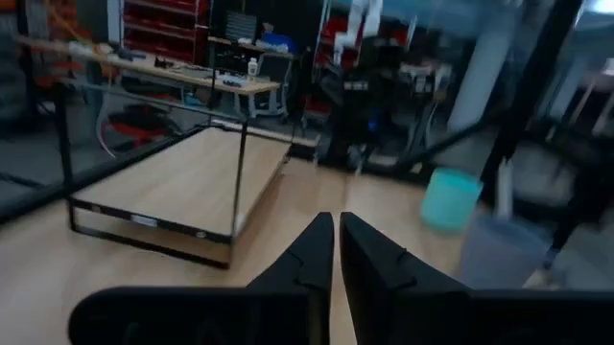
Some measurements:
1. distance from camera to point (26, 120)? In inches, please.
about 93.1 inches
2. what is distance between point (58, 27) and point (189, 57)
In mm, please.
about 1354 millimeters
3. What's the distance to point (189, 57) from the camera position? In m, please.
about 3.598 meters
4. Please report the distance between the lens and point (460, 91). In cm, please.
about 388.1 centimeters
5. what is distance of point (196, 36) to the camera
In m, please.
about 3.514 meters
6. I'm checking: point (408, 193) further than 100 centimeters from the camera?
no
